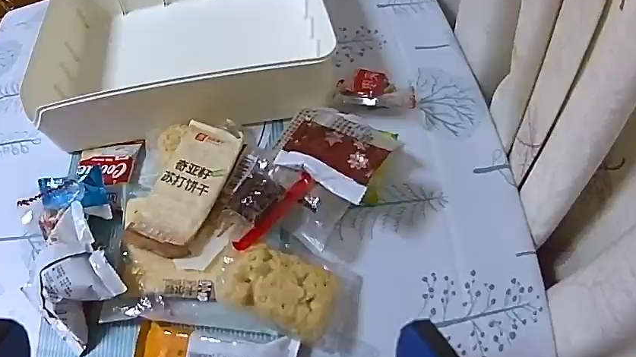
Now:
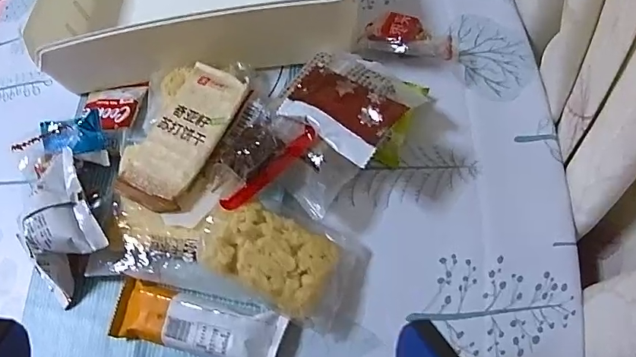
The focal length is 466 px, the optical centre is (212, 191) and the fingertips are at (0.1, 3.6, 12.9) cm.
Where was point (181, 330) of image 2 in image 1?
out of view
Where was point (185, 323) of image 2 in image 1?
[205, 356]
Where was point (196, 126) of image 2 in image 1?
[199, 178]
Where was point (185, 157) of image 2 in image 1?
[192, 206]
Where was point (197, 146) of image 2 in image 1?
[201, 196]
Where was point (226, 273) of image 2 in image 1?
[244, 306]
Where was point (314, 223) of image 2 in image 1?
[313, 257]
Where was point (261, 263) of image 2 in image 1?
[275, 294]
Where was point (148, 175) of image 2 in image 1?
[158, 225]
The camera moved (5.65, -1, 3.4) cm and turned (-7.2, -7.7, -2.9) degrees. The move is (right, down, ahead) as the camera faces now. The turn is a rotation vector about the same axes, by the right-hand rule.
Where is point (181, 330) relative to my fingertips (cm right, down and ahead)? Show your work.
In image 1: out of view, so can't triangulate
Depth ≈ 32.2 cm
Right of the camera ≈ -2.2 cm
Down from the camera ≈ 9.9 cm
Offset = (right, down, depth) − fingertips = (-2.2, 9.9, 32.2) − (0.1, 3.6, 12.9) = (-2.3, 6.3, 19.3) cm
Between the fingers? no
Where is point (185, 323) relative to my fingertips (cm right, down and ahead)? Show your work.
In image 1: (205, 356)
Lens distortion: small
Without the rotation = (205, 356) rotated by (7.2, 7.7, 2.9) degrees = (260, 294)
Disparity in x = 260 − 185 = 75 px
Pixels from centre = 260 − 212 = 48 px
Depth = (focal length × move right − pixels from centre × move ahead) ÷ disparity = (466 × 5.65 − 48 × 3.4) ÷ 75 = (2632.9 − 163.2) ÷ 75 = 2469.7 ÷ 75 = 32.9 cm
Right of the camera ≈ -2.0 cm
Down from the camera ≈ 9.6 cm
Offset = (right, down, depth) − fingertips = (-2.0, 9.6, 32.9) − (0.1, 3.6, 12.9) = (-2.1, 6.0, 20.0) cm
Between the fingers? no
